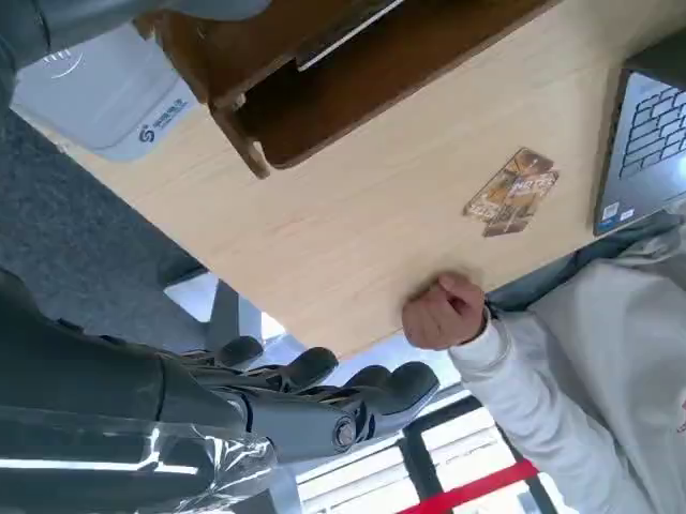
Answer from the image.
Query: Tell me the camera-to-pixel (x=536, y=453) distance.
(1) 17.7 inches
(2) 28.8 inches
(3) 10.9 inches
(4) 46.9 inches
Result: (2)
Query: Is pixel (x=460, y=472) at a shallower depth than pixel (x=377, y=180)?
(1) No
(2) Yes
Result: (1)
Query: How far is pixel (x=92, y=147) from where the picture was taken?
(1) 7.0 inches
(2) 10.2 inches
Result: (2)
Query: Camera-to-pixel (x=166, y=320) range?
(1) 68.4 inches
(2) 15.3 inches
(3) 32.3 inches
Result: (1)
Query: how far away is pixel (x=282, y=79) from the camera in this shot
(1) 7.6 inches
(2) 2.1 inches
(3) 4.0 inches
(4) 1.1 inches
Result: (1)
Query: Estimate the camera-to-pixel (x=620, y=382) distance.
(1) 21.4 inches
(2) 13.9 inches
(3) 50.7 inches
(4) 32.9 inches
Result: (4)
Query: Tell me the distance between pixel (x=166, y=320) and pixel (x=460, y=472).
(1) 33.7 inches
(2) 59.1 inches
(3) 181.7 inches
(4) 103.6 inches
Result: (4)
